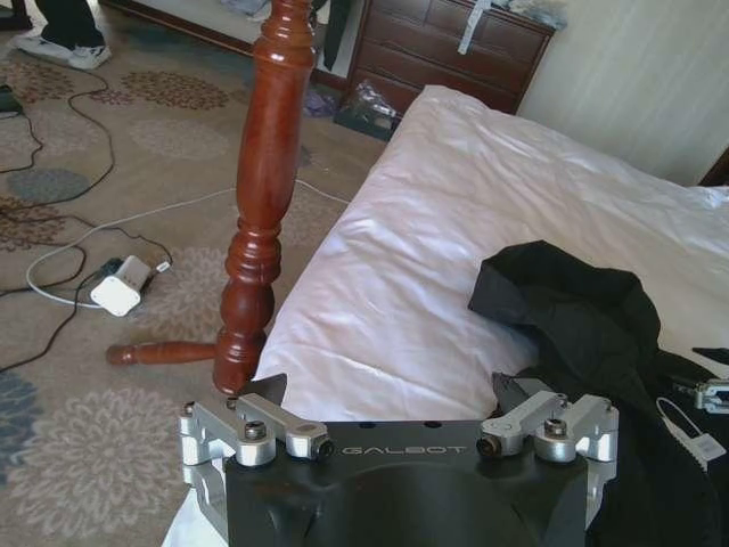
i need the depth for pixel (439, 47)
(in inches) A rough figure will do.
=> The camera is 113 in from pixel (439, 47).
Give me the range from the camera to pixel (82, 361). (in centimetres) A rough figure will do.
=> Maybe 110 cm.
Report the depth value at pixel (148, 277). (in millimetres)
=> 1338 mm from the camera.
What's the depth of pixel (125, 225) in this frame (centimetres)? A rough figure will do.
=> About 155 cm from the camera.
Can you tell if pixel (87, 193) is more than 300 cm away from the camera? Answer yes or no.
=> No
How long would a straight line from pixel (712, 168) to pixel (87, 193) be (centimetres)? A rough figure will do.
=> That's roughly 402 cm.
